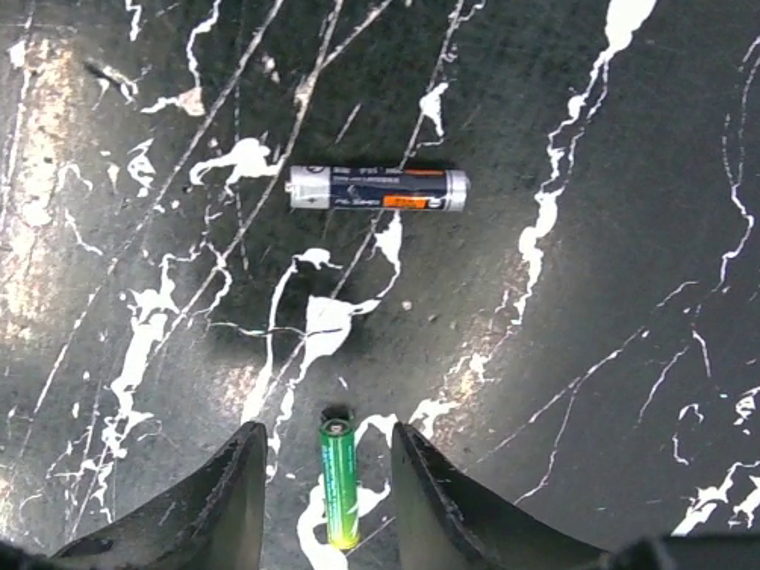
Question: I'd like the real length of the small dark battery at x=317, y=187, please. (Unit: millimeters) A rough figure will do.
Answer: ~44 millimeters

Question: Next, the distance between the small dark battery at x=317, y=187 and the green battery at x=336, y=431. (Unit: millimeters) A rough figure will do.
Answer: ~69 millimeters

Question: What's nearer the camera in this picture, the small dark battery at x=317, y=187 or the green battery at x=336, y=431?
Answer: the small dark battery

